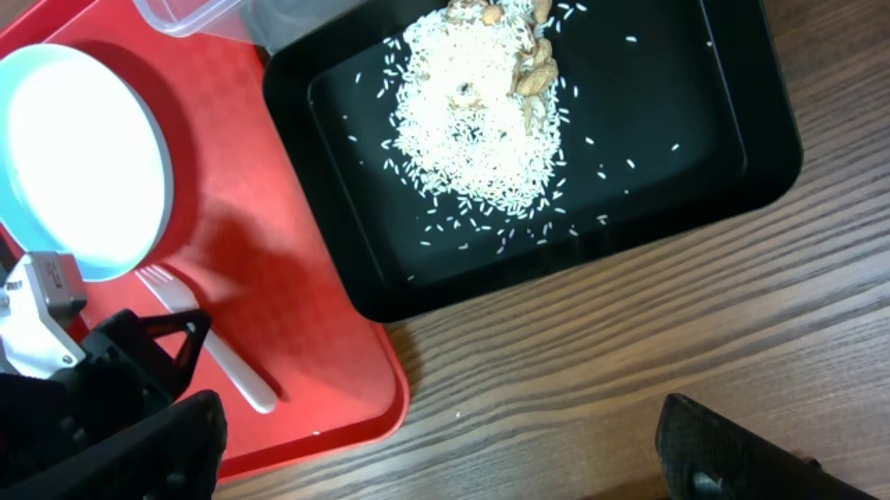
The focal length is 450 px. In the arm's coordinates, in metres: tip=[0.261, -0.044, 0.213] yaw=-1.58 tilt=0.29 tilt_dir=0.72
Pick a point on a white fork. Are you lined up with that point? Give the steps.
White fork: at (171, 290)
Going straight down, the gripper lands at: (506, 234)
Offset right in the image ≈ -0.276 m
Offset up in the image ≈ -0.061 m
Image right, in the arm's axes = (cos(yaw), sin(yaw)) = (cos(-1.58), sin(-1.58)) = (-0.009, -1.000)
Image up, in the arm's axes = (-sin(yaw), cos(yaw)) = (1.000, -0.009)
Move = offset right * image right + offset up * image up = -0.276 * (-0.009, -1.000) + (-0.061) * (1.000, -0.009) = (-0.059, 0.277) m
Target = tip + move = (0.261, -0.044) + (-0.059, 0.277) = (0.202, 0.233) m
Length of the move = sqrt((-0.059)^2 + 0.277^2) = 0.283 m
Lined up (within 0.02 m)? 0.283 >= 0.02, so no
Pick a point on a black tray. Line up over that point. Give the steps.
Black tray: at (684, 89)
Going straight down, the gripper lands at: (506, 234)
Offset right in the image ≈ 0.101 m
Offset up in the image ≈ 0.092 m
Image right, in the arm's axes = (cos(yaw), sin(yaw)) = (cos(-1.58), sin(-1.58)) = (-0.009, -1.000)
Image up, in the arm's axes = (-sin(yaw), cos(yaw)) = (1.000, -0.009)
Move = offset right * image right + offset up * image up = 0.101 * (-0.009, -1.000) + 0.092 * (1.000, -0.009) = (0.091, -0.102) m
Target = tip + move = (0.261, -0.044) + (0.091, -0.102) = (0.352, -0.146) m
Length of the move = sqrt(0.091^2 + (-0.102)^2) = 0.137 m
Already lined up (within 0.02 m)? 0.137 >= 0.02, so no
